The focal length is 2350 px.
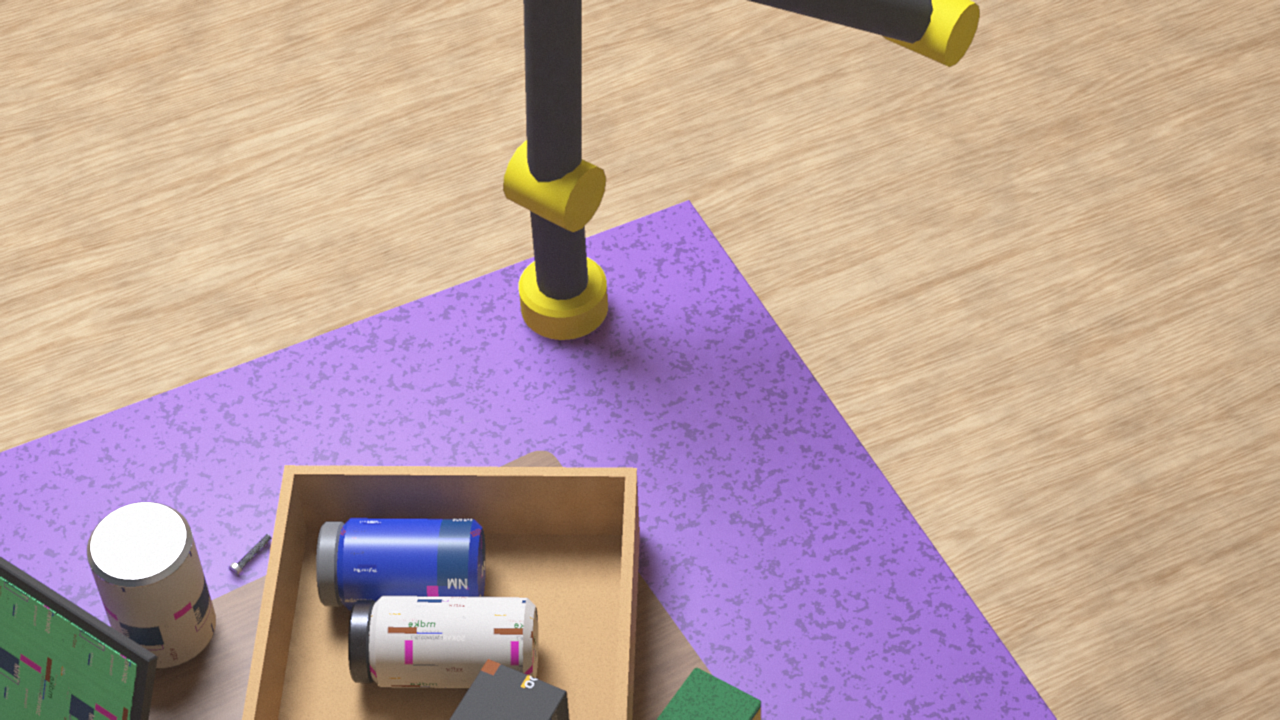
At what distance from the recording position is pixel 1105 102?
119.58 inches

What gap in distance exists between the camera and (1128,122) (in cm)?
301.2

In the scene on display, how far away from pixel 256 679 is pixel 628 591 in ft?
0.865

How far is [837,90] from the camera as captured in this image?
306.7 cm

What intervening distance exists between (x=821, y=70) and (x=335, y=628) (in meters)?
1.559

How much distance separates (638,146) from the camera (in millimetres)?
3009

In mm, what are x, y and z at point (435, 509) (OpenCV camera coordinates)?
(-153, 112, 1752)

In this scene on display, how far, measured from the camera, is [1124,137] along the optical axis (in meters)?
2.994

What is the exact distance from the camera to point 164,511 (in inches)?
65.42

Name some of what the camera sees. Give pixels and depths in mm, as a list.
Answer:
- can (153, 581): 1626 mm

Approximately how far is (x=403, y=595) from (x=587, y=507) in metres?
0.155

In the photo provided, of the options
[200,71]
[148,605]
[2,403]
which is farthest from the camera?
[200,71]

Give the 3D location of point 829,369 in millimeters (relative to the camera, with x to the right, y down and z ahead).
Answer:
(222, 11, 2754)

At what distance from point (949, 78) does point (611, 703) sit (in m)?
1.590

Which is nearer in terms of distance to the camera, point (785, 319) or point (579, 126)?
point (579, 126)

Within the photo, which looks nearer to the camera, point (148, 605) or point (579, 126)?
point (148, 605)

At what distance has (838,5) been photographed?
1.792 meters

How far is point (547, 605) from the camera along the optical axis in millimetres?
1729
